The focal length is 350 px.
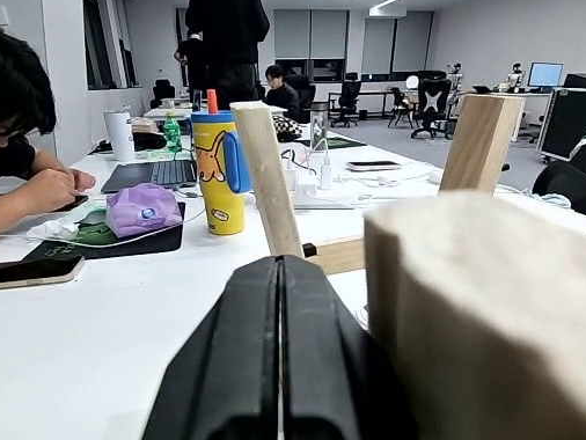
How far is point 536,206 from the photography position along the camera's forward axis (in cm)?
77.4

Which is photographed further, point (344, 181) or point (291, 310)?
point (344, 181)

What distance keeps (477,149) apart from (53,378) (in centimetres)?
41.6

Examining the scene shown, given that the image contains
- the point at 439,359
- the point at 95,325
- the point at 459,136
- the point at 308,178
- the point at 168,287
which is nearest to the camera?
the point at 439,359

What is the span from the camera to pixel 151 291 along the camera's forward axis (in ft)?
1.515

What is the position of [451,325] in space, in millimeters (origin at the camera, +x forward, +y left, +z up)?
(57, -25, -17)

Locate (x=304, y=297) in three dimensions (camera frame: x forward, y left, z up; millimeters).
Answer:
(73, -2, -16)

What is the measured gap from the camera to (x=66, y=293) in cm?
45.8

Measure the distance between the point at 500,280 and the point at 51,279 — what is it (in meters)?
0.571

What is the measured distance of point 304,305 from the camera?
0.071 meters

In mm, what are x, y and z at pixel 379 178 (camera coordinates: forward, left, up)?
(1006, -241, 113)

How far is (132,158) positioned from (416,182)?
103.3 centimetres

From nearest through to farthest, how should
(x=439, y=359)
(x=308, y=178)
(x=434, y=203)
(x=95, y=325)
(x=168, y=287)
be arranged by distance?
(x=439, y=359) < (x=434, y=203) < (x=95, y=325) < (x=168, y=287) < (x=308, y=178)

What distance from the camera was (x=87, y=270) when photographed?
1.708ft

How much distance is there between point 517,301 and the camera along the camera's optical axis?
0.055m

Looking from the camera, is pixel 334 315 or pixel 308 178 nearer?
pixel 334 315

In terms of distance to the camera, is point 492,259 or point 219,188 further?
point 219,188

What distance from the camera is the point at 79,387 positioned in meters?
0.304

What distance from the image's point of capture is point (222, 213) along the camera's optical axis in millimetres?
635

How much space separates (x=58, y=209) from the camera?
729mm

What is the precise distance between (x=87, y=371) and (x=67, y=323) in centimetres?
10.1

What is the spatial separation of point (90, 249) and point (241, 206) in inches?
10.59

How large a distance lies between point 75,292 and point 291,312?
1.637 feet
